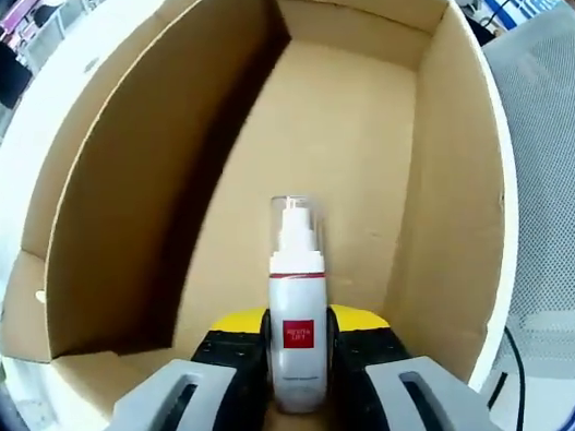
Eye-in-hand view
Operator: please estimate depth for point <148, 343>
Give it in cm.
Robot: Approximately 12.7cm.
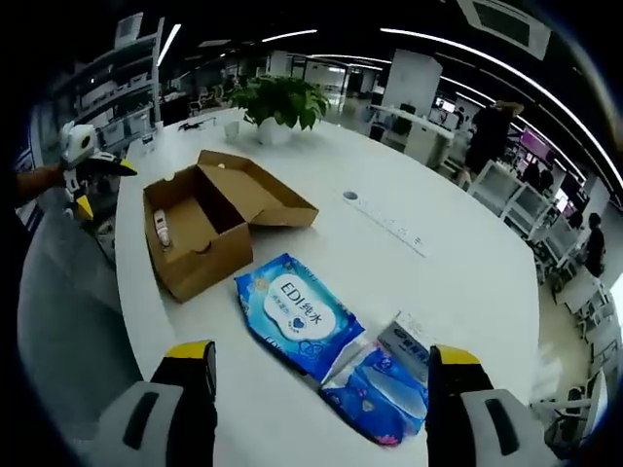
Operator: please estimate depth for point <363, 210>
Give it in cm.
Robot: Approximately 50.2cm.
